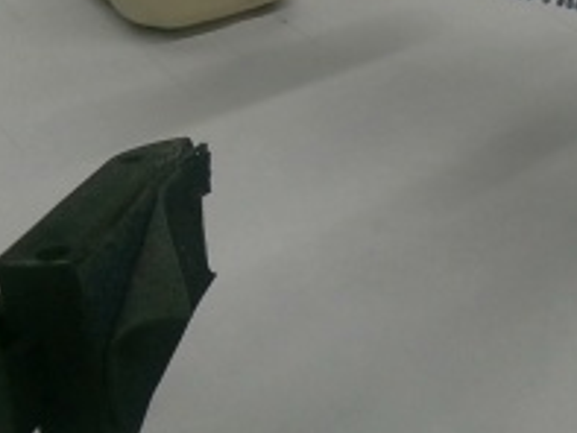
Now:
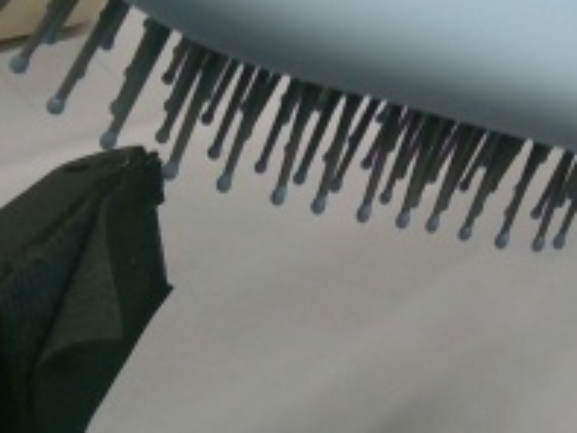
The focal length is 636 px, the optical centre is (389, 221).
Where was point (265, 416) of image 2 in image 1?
[468, 285]
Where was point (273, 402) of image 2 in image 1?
[474, 275]
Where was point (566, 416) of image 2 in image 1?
out of view
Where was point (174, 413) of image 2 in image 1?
[396, 280]
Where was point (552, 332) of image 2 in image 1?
out of view
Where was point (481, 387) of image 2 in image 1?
out of view
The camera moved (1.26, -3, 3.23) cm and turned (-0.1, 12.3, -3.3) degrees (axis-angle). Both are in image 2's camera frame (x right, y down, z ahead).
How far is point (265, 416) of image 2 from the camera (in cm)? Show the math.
Same point in image 1: (468, 285)
Lens distortion: small
Without the rotation = (468, 285) rotated by (0.1, -12.3, 3.3) degrees = (327, 284)
Disparity in y = 284 - 416 = -132 px
Pixels from centre = 284 - 221 = 63 px
Depth = (focal length * move down - pixels from centre * move ahead) / disparity = (636 * (-3) - 63 * 3.23) / (-132) = (-1908 - 203.49) / (-132) = -2111.49 / (-132) = 16.0 cm
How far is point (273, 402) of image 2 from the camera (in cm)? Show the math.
Same point in image 1: (474, 275)
Lens distortion: small
Without the rotation = (474, 275) rotated by (0.1, -12.3, 3.3) degrees = (334, 274)
Disparity in y = 274 - 402 = -128 px
Pixels from centre = 274 - 221 = 53 px
Depth = (focal length * move down - pixels from centre * move ahead) / disparity = (636 * (-3) - 53 * 3.23) / (-128) = (-1908 - 171.19) / (-128) = -2079.19 / (-128) = 16.2 cm
